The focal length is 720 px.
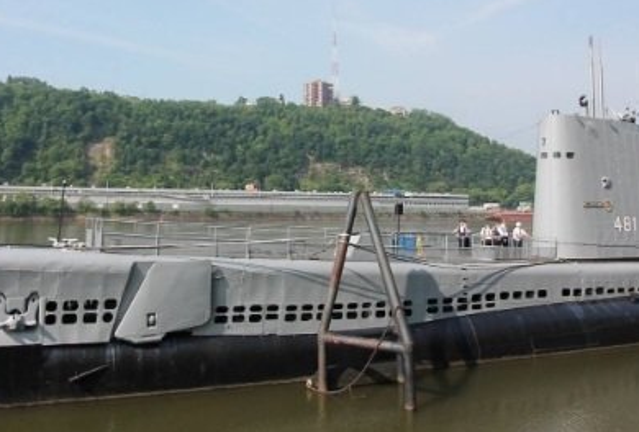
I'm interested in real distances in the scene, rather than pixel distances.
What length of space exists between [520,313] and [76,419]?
10.9 meters

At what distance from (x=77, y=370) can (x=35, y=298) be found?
4.80ft

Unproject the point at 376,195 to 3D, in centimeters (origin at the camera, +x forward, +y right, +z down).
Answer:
(7969, 604, -236)

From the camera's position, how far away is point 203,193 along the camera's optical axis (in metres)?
74.5

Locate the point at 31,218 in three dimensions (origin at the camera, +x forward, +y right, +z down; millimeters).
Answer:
(57805, -23493, 194)

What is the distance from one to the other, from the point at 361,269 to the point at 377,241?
7.21ft

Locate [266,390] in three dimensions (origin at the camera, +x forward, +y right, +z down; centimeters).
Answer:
(1405, -104, 328)

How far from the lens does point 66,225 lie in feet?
193

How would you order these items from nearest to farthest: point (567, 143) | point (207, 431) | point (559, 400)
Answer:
point (207, 431), point (559, 400), point (567, 143)

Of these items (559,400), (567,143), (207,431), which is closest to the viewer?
(207,431)

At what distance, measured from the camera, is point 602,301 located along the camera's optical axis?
20.1m

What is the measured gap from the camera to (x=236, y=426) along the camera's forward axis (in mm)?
12163

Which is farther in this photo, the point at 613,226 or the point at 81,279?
the point at 613,226

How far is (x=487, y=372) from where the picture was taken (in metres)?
16.8

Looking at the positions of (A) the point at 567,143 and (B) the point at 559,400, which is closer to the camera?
(B) the point at 559,400

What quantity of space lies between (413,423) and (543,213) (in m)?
9.89

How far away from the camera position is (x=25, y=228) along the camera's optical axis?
5252cm

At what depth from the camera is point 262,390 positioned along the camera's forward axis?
14034mm

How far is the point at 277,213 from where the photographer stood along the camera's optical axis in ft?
259

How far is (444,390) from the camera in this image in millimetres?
15000

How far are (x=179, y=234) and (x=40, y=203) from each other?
168 feet

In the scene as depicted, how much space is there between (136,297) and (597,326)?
1240 centimetres

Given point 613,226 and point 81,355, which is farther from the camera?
point 613,226
